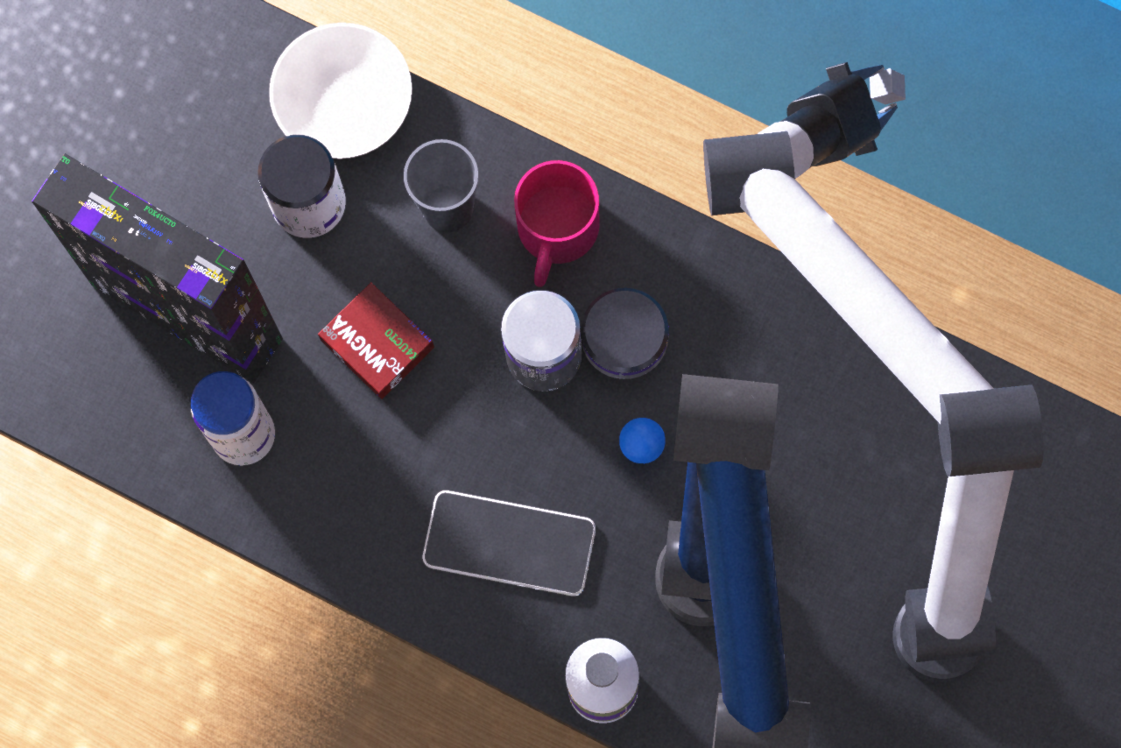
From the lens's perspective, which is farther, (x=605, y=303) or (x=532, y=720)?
(x=532, y=720)

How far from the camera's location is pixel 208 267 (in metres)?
2.421

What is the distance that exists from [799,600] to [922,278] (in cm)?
80.8

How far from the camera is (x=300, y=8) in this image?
3.435 m

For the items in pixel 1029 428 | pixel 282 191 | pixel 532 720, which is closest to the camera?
pixel 1029 428

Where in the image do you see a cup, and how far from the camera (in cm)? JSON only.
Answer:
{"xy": [442, 183], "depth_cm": 272.2}

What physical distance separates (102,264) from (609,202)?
51.0 centimetres

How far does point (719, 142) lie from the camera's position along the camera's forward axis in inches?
92.67

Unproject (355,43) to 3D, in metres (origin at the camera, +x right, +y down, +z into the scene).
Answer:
(-0.206, -0.331, 2.753)

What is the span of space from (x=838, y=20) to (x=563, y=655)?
0.787 m

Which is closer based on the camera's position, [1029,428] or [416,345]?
[1029,428]

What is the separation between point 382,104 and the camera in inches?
108.26

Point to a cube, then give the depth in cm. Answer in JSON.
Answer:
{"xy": [887, 87], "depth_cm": 255.6}

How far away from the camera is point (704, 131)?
133.26 inches

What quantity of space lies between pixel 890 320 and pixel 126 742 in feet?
4.451

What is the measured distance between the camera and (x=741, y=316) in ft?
8.843

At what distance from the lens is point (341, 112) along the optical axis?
9.021ft

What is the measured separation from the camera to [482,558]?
2637 mm

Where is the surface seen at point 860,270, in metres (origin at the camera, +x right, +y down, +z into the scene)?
(0.246, -0.085, 2.255)
